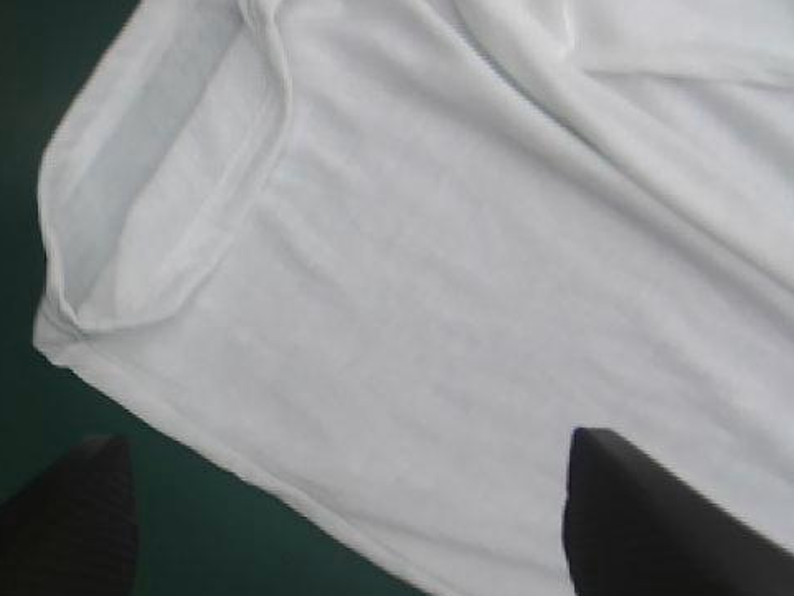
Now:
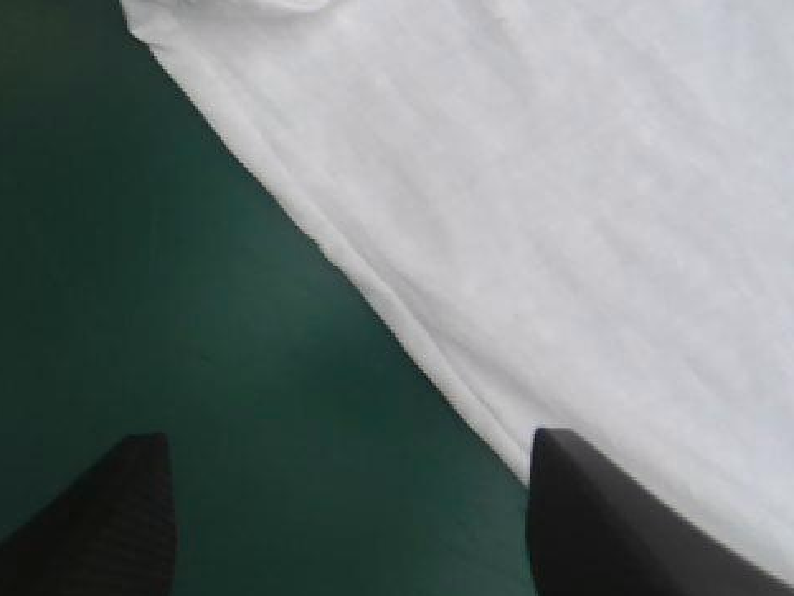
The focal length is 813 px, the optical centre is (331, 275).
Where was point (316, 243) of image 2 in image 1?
[232, 473]
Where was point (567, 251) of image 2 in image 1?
[421, 418]
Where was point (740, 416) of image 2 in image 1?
hidden
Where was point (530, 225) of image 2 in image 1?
[388, 407]
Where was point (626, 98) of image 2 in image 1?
[423, 291]
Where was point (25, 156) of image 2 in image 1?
[2, 477]
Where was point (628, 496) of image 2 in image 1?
on the gripper
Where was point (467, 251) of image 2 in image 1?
[349, 442]
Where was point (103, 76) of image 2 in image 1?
[42, 399]
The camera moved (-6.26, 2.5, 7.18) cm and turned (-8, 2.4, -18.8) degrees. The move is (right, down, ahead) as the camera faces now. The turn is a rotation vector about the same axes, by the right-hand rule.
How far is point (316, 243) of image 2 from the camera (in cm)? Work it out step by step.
In image 1: (232, 473)
Lens distortion: small
With the camera's turn undone = (232, 473) rotated by (8, -2.4, 18.8) degrees = (161, 312)
Shift in x = 161 − 316 = -155 px
Pixels from centre = 161 − 331 = -170 px
Depth = (focal length × move right − pixels from centre × move ahead) / shift = (813 × (-6.26) − (-170) × 7.18) / (-155) = (-5089.38 − (-1220.6)) / (-155) = -3868.78 / (-155) = 25.0 cm
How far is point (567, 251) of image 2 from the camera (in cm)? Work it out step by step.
In image 1: (421, 418)
Lens distortion: small
With the camera's turn undone = (421, 418) rotated by (8, -2.4, 18.8) degrees = (354, 320)
Shift in x = 354 − 567 = -213 px
Pixels from centre = 354 − 331 = 23 px
Depth = (focal length × move right − pixels from centre × move ahead) / shift = (813 × (-6.26) − 23 × 7.18) / (-213) = (-5089.38 − 165.14) / (-213) = -5254.52 / (-213) = 24.7 cm
